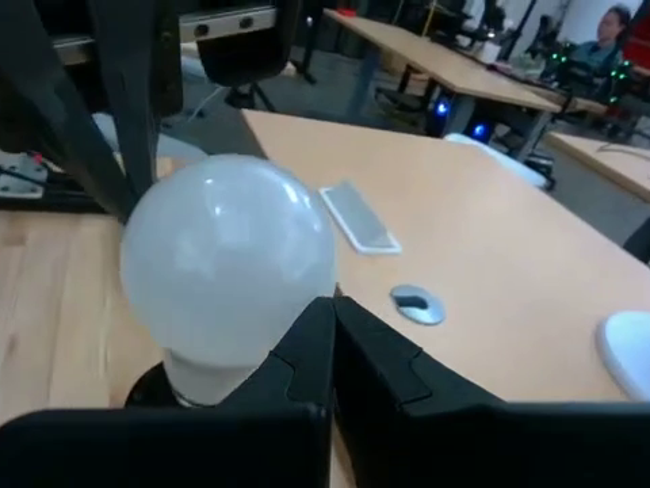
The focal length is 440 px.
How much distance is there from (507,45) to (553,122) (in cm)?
70.0

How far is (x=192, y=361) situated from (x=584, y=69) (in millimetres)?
3550

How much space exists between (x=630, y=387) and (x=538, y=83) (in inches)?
109.78

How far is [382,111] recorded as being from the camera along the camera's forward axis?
12.059 ft

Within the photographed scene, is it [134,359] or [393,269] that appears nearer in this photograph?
[134,359]

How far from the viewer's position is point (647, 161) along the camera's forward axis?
1.535 metres

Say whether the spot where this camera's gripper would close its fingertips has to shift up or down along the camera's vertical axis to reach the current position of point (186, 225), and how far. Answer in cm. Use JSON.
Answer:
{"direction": "up", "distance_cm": 2.2}

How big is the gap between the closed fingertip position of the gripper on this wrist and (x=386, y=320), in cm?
44.5

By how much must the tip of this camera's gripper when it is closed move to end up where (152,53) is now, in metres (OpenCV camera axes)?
(-0.064, -0.083, 0.037)

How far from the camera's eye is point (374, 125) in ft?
11.229

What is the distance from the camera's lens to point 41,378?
355mm

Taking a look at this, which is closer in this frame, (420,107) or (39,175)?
(39,175)

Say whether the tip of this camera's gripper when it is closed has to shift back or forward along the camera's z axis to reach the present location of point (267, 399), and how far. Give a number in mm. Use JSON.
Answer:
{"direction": "back", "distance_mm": 49}

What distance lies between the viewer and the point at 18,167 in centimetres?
53.0

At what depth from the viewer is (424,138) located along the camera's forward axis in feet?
4.035

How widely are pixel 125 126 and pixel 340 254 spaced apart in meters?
0.509

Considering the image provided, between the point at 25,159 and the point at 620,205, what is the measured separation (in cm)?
395.4

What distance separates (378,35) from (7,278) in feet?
9.597

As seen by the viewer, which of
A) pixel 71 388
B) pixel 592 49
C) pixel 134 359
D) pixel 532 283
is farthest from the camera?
pixel 592 49

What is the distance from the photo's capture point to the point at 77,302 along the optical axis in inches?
16.91

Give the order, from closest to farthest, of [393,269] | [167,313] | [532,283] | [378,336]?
[378,336] < [167,313] < [393,269] < [532,283]

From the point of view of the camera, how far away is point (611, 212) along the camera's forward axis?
3304mm

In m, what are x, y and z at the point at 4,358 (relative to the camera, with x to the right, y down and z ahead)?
(-0.274, 0.098, 0.359)

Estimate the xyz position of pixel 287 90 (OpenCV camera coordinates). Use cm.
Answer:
(-31.4, -127.5, 362.5)

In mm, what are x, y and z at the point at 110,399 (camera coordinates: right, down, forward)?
(-181, 130, 359)

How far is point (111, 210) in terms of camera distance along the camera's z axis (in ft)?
0.439
